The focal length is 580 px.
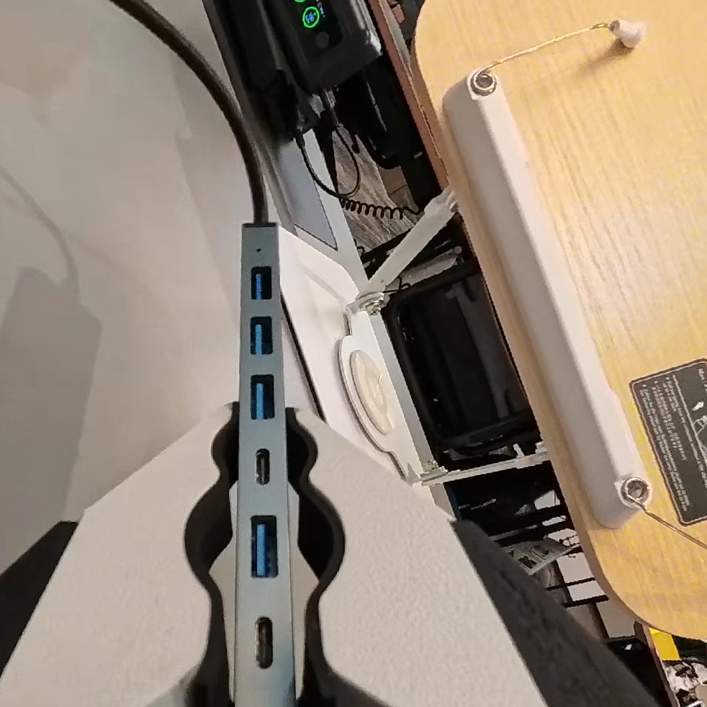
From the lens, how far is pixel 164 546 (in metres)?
0.082

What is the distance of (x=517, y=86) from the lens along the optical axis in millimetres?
326

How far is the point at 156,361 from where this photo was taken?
0.688 ft

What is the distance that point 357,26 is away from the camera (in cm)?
47.5

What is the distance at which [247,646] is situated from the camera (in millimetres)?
85

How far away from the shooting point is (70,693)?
0.057 metres

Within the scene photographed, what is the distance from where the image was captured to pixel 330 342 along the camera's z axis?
38.9 centimetres

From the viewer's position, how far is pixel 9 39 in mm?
213

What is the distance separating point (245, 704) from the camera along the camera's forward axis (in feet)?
0.257

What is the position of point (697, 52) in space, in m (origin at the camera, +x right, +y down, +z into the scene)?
(0.157, -0.135, 0.345)

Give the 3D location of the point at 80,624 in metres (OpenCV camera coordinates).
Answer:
(-0.037, 0.036, 0.066)
